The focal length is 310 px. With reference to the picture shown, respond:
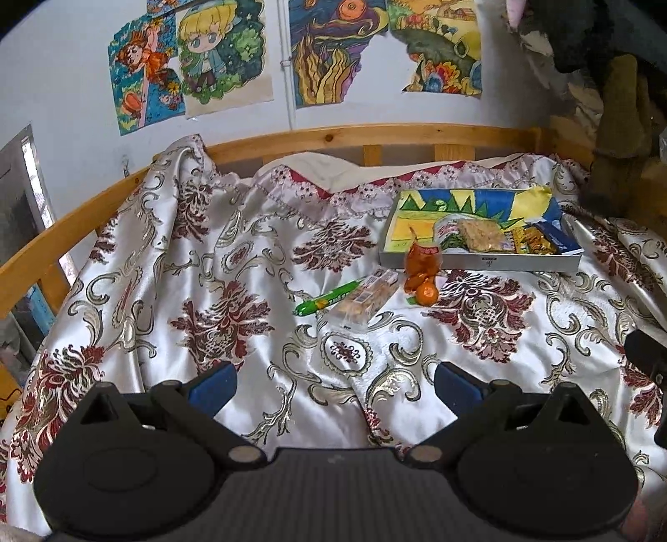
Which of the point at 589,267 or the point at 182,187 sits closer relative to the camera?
the point at 589,267

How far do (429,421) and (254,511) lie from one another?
0.279 m

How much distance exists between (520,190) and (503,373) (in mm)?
466

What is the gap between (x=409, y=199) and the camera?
673 millimetres

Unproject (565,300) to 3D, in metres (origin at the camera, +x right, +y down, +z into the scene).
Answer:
(0.336, 0.016, 0.364)

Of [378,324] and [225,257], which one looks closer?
[378,324]

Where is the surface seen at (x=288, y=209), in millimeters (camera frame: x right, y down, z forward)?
(-104, -172, 650)

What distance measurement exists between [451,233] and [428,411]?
336mm

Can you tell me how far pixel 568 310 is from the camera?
13.97 inches

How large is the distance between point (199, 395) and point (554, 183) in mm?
764

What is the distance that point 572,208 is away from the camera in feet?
1.599

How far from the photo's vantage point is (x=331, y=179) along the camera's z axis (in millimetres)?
716

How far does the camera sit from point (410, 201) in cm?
67.1

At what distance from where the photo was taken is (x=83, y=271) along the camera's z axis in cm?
33.6

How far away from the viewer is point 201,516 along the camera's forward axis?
1.54 inches

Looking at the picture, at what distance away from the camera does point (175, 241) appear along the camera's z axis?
489 millimetres

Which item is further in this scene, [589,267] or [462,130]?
[462,130]
